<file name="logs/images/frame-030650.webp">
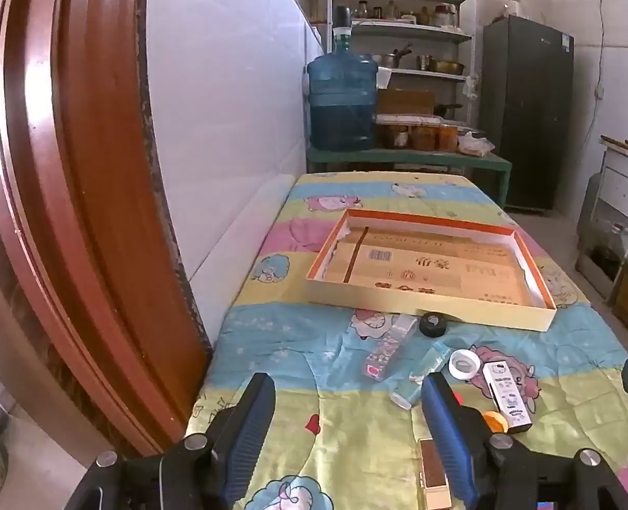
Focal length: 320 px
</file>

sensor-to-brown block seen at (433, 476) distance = 17.9 centimeters
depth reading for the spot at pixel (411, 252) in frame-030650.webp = 45.2 centimeters
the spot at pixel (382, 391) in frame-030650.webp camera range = 25.8 centimeters
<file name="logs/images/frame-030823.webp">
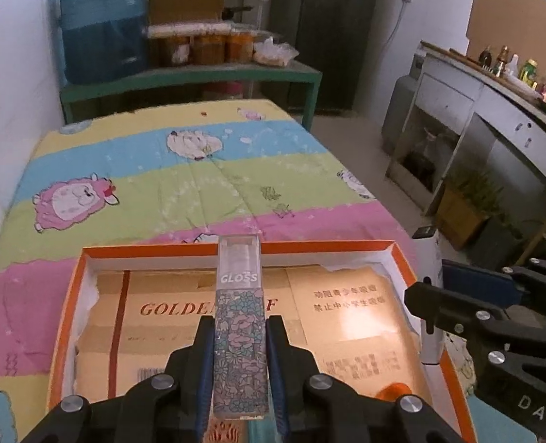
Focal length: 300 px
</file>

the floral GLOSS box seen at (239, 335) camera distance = 10.5 centimeters
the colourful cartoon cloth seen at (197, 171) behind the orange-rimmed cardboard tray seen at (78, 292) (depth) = 18.3 centimeters
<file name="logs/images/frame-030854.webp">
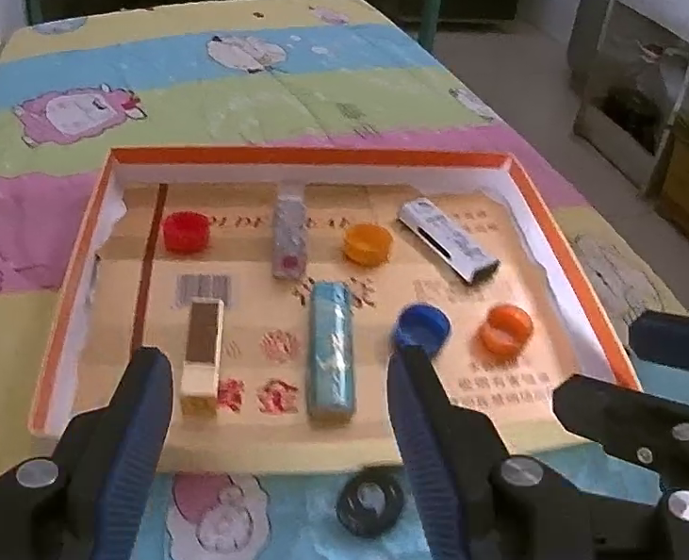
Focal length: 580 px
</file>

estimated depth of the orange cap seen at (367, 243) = 35.9 centimeters
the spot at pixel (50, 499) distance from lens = 7.1 centimeters
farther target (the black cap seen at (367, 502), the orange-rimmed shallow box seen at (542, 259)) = the orange-rimmed shallow box
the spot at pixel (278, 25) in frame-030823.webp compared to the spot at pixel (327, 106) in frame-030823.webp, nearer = the spot at pixel (278, 25) in frame-030823.webp
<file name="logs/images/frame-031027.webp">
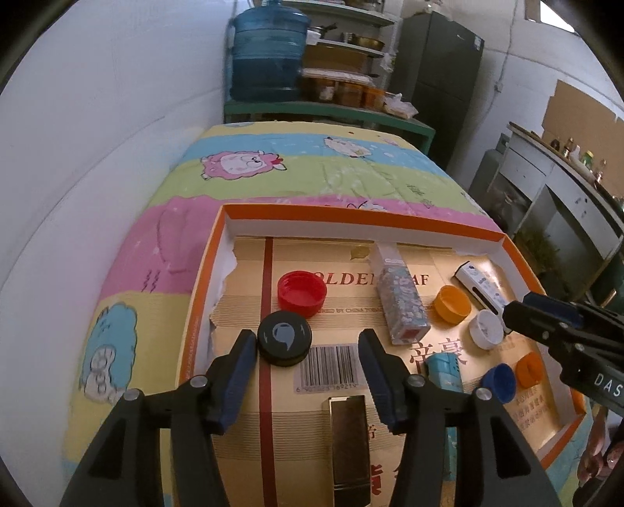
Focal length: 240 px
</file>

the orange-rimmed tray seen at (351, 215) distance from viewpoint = 18.5 centimeters
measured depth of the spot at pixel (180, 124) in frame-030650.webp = 26.7 centimeters
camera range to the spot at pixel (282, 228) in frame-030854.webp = 34.4 centimeters
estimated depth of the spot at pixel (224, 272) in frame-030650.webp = 37.9 centimeters
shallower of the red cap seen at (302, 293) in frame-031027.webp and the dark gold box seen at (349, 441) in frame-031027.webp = the dark gold box
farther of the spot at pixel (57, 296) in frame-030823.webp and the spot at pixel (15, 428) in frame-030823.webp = the spot at pixel (57, 296) in frame-030823.webp
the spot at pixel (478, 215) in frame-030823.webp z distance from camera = 103.6 centimeters
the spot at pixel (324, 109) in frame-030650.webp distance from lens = 112.3 centimeters
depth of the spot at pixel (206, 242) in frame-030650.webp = 33.8 centimeters
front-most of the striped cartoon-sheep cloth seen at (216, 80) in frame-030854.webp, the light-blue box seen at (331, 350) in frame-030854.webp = the light-blue box
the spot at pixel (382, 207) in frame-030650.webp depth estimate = 64.5 centimeters
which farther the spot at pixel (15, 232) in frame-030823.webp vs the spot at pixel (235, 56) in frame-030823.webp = the spot at pixel (235, 56) in frame-030823.webp
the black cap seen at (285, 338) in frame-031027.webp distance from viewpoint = 12.2 centimeters
